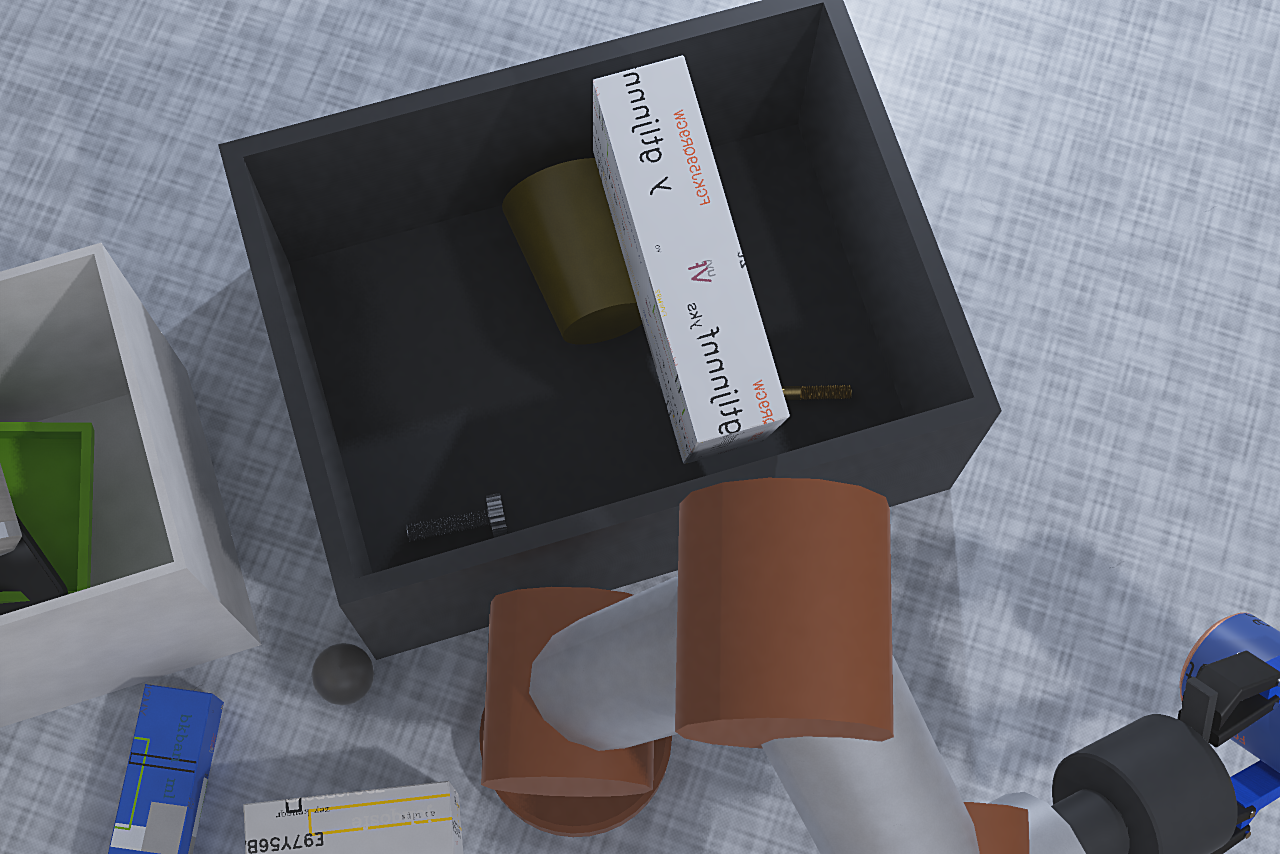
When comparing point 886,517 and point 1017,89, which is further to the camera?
point 1017,89

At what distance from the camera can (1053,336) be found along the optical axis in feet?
4.145

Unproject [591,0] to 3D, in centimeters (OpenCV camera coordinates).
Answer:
(-3.6, -31.4, 133.8)

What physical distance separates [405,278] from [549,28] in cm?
22.1

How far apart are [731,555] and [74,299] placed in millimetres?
512

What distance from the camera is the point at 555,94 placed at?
115.5 cm

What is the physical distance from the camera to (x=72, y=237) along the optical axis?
4.182 ft

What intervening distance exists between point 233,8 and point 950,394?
0.606 m

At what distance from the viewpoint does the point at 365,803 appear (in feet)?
3.565

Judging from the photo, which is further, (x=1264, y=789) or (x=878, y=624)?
(x=1264, y=789)

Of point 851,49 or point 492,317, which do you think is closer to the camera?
point 851,49

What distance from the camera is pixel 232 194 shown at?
110.1 cm

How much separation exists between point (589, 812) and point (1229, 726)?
1.290 feet

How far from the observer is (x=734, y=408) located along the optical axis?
3.364 feet

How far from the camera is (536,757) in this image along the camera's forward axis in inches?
37.07

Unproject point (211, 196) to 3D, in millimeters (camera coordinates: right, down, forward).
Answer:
(-303, -163, 1286)

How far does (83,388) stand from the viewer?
1.204 meters
